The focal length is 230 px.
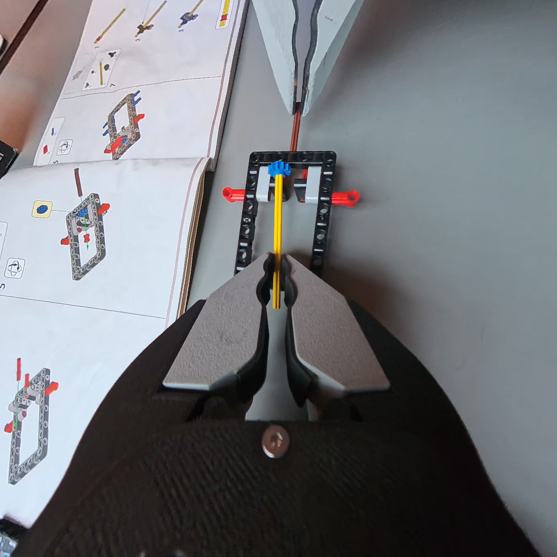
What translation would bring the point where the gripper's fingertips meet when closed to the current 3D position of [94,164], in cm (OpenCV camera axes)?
(-15.8, -8.4, 4.9)

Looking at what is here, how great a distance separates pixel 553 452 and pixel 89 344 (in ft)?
0.903

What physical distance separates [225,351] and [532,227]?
0.183 metres

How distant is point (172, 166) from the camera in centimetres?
18.4

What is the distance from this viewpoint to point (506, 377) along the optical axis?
12.1 cm

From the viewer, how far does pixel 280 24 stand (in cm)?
11.8

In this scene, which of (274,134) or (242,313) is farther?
(274,134)

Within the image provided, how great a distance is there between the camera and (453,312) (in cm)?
13.3

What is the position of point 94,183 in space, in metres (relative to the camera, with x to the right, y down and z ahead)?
(-0.154, -0.080, 0.196)

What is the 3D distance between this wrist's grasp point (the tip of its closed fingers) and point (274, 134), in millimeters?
107

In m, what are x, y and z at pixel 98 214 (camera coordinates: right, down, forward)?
(-0.148, -0.053, 0.191)

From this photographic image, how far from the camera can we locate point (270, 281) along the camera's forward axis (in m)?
0.135

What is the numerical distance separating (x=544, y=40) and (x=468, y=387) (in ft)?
0.795

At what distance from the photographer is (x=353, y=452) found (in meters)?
0.048

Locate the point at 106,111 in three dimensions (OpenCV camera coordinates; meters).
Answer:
(-0.166, -0.161, 0.226)

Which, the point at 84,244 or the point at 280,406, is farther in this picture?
the point at 84,244

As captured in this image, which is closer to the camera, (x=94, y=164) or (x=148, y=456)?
(x=148, y=456)

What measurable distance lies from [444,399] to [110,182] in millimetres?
253

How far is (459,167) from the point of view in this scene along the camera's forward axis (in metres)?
0.152

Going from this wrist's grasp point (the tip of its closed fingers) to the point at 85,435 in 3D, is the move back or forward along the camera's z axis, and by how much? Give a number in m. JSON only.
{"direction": "back", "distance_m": 0.098}

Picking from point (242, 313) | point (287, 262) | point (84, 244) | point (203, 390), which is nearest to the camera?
point (203, 390)

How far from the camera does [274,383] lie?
0.141 metres

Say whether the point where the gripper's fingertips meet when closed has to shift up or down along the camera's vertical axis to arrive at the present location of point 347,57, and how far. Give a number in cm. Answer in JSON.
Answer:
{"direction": "up", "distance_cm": 16.6}

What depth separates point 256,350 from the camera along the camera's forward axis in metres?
0.074

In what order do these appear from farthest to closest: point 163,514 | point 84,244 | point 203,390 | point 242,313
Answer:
point 84,244
point 242,313
point 203,390
point 163,514

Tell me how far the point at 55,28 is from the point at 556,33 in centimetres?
51.0

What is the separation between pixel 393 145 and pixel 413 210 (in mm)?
52
